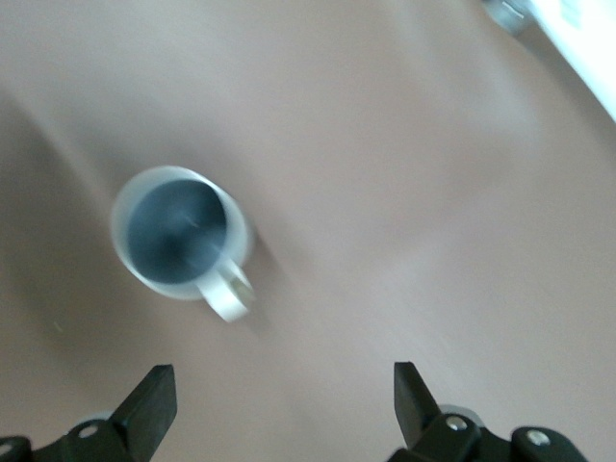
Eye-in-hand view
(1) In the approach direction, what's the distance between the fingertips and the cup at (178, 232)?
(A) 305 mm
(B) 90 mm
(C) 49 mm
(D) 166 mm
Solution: (D)
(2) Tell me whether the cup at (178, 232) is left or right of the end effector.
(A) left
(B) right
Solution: (A)
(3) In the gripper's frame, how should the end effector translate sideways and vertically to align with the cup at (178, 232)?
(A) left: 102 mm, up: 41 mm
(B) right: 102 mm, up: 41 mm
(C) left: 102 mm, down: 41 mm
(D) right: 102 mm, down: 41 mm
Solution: (A)
